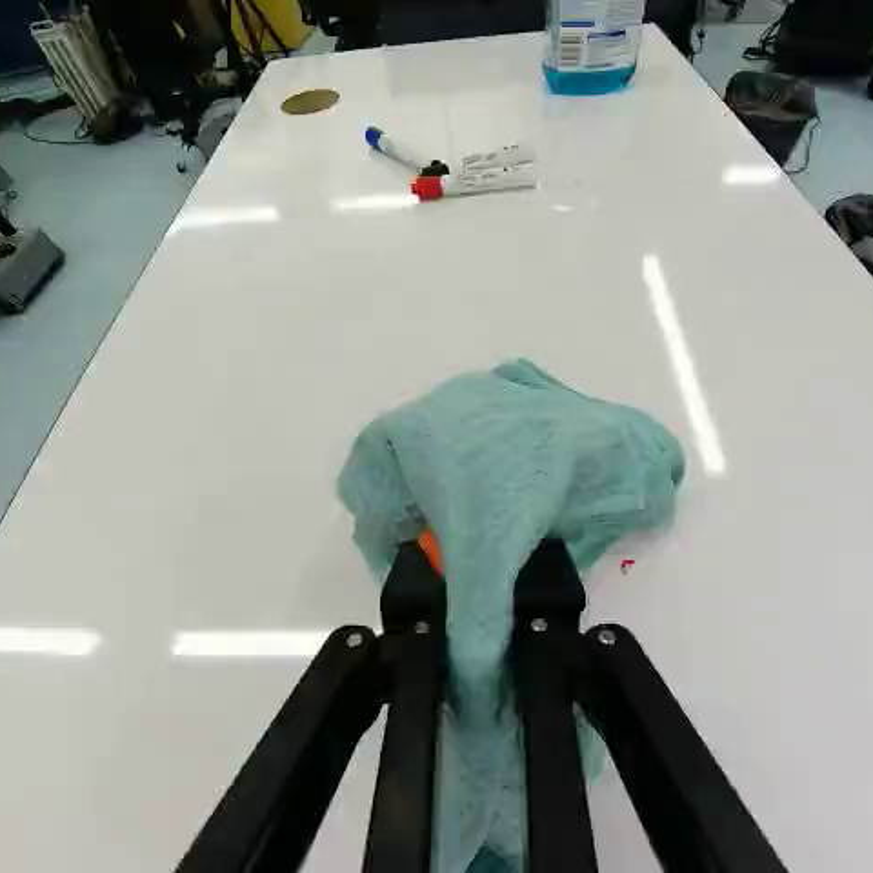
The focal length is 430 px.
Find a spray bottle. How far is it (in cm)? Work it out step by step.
Pixel: (593, 46)
Edge pixels: (546, 47), (639, 47)
Apparent size = 639 - 546 = 93 px
Actual size ≈ 10.7 cm
Distance from the camera = focal length × actual size / apparent size = 430 × 10.7 / 93 = 49.5 cm
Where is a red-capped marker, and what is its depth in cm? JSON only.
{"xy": [477, 182], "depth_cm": 41.2}
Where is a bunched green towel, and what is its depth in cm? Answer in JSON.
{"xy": [506, 462], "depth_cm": 15.9}
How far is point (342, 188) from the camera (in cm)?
44.2
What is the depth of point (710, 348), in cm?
29.7
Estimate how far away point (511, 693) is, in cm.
12.7
